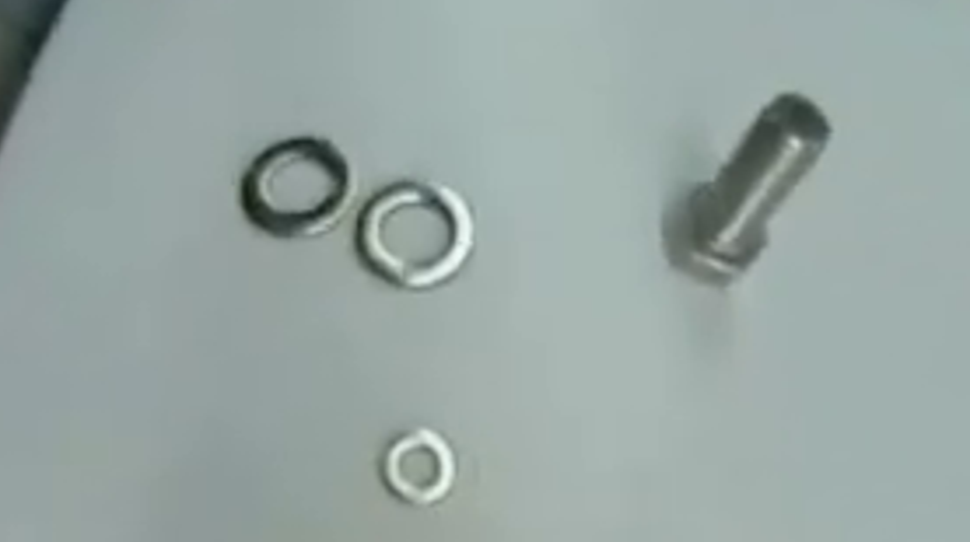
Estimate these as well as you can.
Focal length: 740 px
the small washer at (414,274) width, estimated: 3.3 centimeters.
